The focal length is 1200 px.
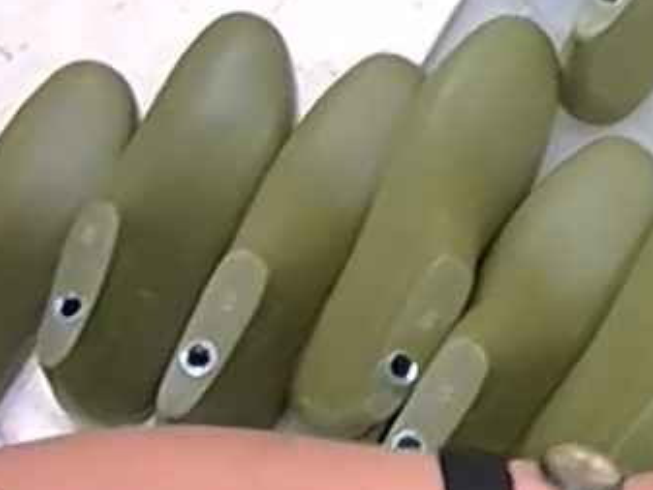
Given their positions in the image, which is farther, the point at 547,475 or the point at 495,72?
the point at 495,72

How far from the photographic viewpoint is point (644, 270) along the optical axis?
592 mm

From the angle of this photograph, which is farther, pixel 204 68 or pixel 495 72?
pixel 204 68

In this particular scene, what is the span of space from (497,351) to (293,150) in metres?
0.17

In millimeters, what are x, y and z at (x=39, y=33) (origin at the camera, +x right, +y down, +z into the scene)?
(-180, -134, 789)

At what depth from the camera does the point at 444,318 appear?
1.845 feet

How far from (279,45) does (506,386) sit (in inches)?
10.87

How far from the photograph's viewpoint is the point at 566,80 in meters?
0.66

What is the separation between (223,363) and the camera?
57.9 centimetres

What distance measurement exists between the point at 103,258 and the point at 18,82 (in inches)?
8.25

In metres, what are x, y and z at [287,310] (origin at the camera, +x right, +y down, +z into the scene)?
(-0.019, 0.033, 0.612)

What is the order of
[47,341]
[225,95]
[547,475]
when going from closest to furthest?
[547,475] < [47,341] < [225,95]

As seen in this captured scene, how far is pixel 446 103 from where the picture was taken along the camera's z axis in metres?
0.65

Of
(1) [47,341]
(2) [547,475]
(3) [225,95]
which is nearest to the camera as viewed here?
(2) [547,475]

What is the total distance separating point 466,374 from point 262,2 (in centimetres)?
32.2

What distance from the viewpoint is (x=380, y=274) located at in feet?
1.97

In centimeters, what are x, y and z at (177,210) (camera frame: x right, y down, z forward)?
(-7.7, -1.9, 64.6)

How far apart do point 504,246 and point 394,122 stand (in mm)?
94

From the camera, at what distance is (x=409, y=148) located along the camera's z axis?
643mm

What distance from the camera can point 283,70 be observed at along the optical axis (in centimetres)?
73.3

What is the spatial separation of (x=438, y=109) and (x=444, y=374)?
6.65 inches

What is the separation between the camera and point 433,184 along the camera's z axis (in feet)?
2.04
